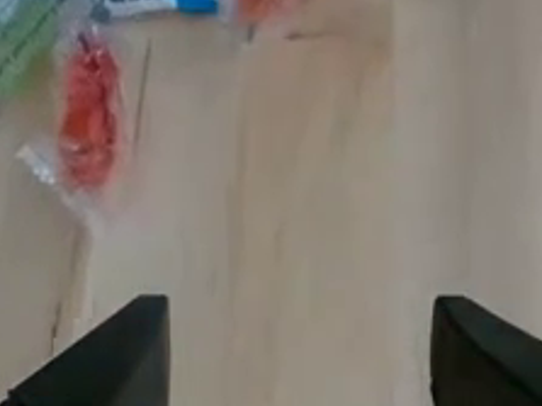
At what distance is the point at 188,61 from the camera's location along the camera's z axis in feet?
0.818

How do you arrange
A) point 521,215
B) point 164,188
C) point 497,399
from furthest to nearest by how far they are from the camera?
point 164,188
point 521,215
point 497,399

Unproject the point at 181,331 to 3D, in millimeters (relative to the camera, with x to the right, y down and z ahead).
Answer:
(-25, 36, 220)

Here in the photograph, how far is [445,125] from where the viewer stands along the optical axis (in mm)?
228

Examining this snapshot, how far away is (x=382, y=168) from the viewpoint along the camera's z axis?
22.7 cm

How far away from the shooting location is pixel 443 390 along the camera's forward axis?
0.331 ft

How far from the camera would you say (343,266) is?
0.719 feet

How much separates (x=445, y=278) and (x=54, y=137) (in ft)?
0.415

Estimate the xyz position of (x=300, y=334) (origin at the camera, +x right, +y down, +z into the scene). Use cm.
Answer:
(0.8, 3.6, 21.5)

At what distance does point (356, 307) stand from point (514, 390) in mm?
133

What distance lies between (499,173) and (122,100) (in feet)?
0.379

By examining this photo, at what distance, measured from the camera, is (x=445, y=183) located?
222mm

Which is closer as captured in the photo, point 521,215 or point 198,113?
point 521,215

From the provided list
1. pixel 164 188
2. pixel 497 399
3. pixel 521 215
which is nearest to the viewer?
pixel 497 399

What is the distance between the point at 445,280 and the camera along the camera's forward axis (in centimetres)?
21.3

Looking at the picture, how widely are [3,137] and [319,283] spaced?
0.372 ft

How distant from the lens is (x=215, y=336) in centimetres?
21.8

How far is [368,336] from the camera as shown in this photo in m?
0.212

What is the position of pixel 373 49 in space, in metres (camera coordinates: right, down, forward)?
(0.031, -0.046, 0.240)

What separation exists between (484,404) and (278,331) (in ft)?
0.425

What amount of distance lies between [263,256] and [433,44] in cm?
8.1

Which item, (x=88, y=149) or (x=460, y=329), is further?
(x=88, y=149)

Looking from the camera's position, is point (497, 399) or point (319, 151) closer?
point (497, 399)
